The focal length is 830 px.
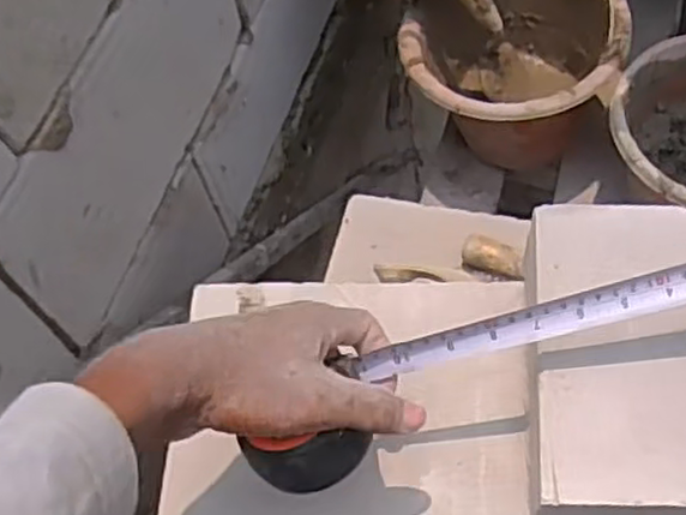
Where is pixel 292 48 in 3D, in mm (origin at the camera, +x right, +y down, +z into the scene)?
(-60, -266, 1102)

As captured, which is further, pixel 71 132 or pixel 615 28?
pixel 615 28

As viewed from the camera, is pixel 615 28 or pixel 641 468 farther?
pixel 615 28

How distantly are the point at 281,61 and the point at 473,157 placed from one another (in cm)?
26.8

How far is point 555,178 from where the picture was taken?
981 millimetres

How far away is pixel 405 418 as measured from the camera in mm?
433

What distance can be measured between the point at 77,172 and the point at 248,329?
359mm

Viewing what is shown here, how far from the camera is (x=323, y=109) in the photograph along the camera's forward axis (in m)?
1.28

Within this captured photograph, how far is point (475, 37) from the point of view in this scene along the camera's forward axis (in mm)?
1022

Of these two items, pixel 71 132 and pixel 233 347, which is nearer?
pixel 233 347

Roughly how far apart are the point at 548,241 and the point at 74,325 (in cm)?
43.0

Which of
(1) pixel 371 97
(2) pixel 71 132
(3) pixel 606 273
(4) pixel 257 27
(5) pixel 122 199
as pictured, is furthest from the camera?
(1) pixel 371 97

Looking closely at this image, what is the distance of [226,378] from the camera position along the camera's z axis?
1.285 feet

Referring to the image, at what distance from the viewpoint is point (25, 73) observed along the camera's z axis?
633mm

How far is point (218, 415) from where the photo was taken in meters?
0.39

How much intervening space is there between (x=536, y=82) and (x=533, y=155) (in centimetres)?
10.3

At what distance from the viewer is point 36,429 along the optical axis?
1.119 ft

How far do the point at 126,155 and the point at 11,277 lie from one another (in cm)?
16.3

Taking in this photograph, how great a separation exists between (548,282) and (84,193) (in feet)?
1.34

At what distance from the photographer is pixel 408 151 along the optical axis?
173.3 cm

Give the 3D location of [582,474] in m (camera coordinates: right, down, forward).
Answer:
(0.134, 0.122, 0.448)

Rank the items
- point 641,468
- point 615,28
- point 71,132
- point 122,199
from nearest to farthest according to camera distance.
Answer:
point 641,468
point 71,132
point 122,199
point 615,28

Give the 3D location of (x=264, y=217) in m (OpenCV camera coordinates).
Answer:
(-0.100, -0.052, 1.142)
